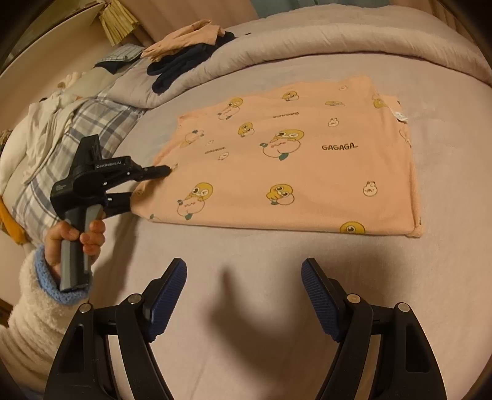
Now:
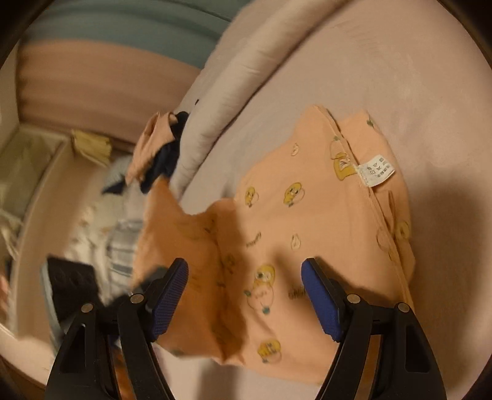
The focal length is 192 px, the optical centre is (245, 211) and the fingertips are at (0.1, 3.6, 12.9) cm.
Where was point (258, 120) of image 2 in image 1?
[309, 69]
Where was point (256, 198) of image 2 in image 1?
[296, 98]
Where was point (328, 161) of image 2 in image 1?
[369, 100]
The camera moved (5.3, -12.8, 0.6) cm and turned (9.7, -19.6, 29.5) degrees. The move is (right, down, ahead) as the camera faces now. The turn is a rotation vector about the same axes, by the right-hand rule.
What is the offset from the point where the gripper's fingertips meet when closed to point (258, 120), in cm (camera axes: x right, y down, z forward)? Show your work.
In image 1: (309, 69)
Lens distortion: too large to triangulate
Depth: about 27.7 cm
Right of the camera: about 2.1 cm
Down from the camera: about -14.4 cm
From the fingertips = (right, down, depth) - fingertips = (2.1, -14.4, 27.7) - (0.1, 3.6, 12.9) = (2.0, -18.0, 14.8) cm
Between the fingers? no
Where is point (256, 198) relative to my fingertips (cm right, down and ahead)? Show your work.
In image 1: (296, 98)
Lens distortion: too large to triangulate
Depth: about 20.3 cm
Right of the camera = (x - centre x) * depth / focal length = (256 - 245) * 20.3 / 192 = 1.2 cm
Down from the camera = (y - centre y) * depth / focal length = (198 - 211) * 20.3 / 192 = -1.4 cm
From the fingertips = (right, down, depth) - fingertips = (1.2, -1.4, 20.3) - (0.1, 3.6, 12.9) = (1.1, -5.0, 7.4) cm
Between the fingers? no
